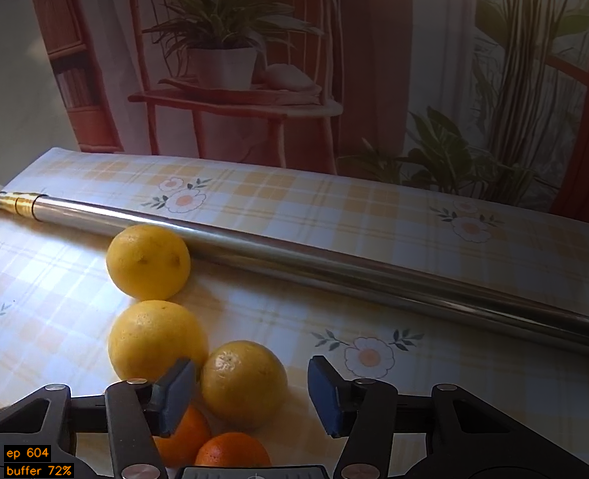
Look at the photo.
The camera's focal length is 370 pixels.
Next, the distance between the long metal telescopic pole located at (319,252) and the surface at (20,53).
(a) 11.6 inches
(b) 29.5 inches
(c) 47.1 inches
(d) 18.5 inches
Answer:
(c) 47.1 inches
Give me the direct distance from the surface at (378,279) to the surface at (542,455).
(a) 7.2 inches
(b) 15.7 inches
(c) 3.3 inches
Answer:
(a) 7.2 inches
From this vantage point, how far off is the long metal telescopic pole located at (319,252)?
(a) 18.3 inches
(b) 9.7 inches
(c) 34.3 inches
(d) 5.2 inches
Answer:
(b) 9.7 inches
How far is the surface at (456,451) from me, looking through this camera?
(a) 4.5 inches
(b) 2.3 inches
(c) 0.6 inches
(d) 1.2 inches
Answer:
(b) 2.3 inches
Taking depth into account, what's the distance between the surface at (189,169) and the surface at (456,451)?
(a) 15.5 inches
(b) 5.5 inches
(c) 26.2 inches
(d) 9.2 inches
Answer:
(a) 15.5 inches
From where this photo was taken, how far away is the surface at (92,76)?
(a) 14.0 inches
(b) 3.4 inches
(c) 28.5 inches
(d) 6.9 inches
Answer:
(c) 28.5 inches
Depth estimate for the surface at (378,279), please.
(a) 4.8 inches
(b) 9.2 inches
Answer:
(b) 9.2 inches
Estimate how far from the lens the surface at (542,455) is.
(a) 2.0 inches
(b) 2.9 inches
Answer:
(a) 2.0 inches
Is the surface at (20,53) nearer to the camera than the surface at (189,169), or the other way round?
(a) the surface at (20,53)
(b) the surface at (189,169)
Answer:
(b) the surface at (189,169)
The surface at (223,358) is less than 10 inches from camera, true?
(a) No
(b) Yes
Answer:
(b) Yes
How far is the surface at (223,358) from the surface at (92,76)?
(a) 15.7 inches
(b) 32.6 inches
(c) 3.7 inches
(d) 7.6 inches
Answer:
(b) 32.6 inches
